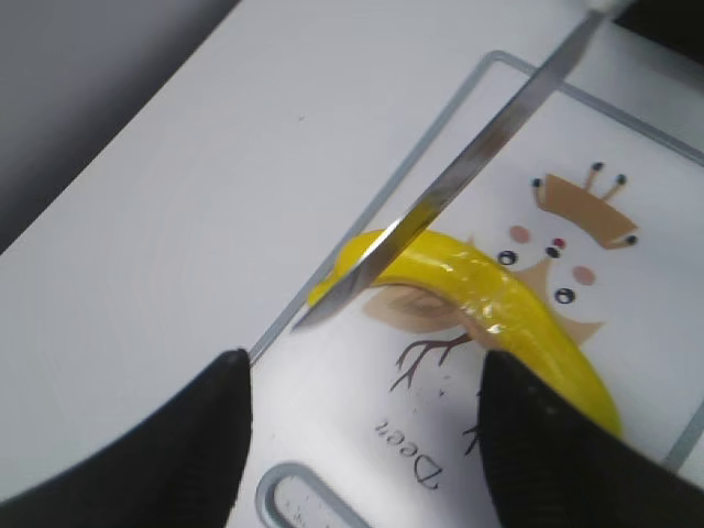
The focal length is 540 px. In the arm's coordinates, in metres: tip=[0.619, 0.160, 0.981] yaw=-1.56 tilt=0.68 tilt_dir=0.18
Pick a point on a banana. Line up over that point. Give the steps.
Banana: pixel (495, 303)
Going straight down, the gripper lands at: (404, 410)
Offset right in the image ≈ 0.052 m
Offset up in the image ≈ 0.057 m
Image right, in the arm's axes = (cos(yaw), sin(yaw)) = (cos(-1.56), sin(-1.56)) = (0.011, -1.000)
Image up, in the arm's axes = (-sin(yaw), cos(yaw)) = (1.000, 0.011)
Move = offset right × image right + offset up × image up = 0.052 × (0.011, -1.000) + 0.057 × (1.000, 0.011) = (0.058, -0.051) m
Goal = tip + move = (0.619, 0.160) + (0.058, -0.051) = (0.677, 0.109) m
Length of the move = √(0.058² + (-0.051)²) = 0.077 m
Already lined up (within 0.02 m)? 0.077 ≥ 0.02, so no
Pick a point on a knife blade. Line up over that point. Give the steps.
Knife blade: pixel (462, 177)
Going straight down, the gripper lands at: (404, 410)
Offset right in the image ≈ 0.039 m
Offset up in the image ≈ 0.143 m
Image right, in the arm's axes = (cos(yaw), sin(yaw)) = (cos(-1.56), sin(-1.56)) = (0.011, -1.000)
Image up, in the arm's axes = (-sin(yaw), cos(yaw)) = (1.000, 0.011)
Move = offset right × image right + offset up × image up = 0.039 × (0.011, -1.000) + 0.143 × (1.000, 0.011) = (0.143, -0.037) m
Goal = tip + move = (0.619, 0.160) + (0.143, -0.037) = (0.762, 0.123) m
Length of the move = √(0.143² + (-0.037)²) = 0.148 m
Already lined up (within 0.02 m)? 0.148 ≥ 0.02, so no
